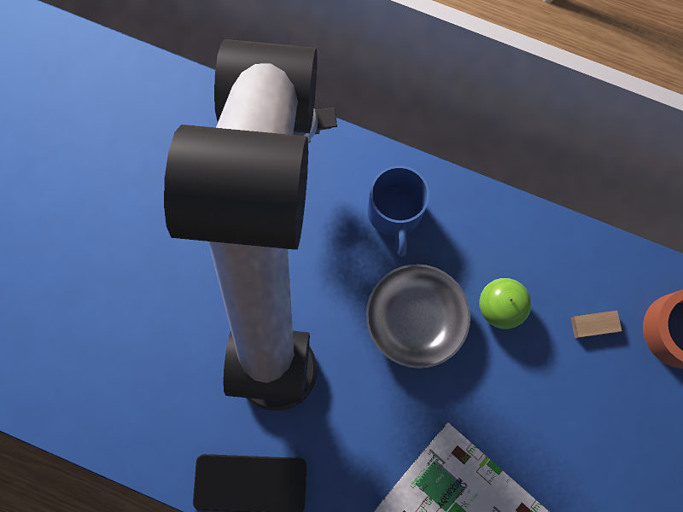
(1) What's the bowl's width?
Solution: 134mm.
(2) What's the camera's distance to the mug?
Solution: 1001mm.
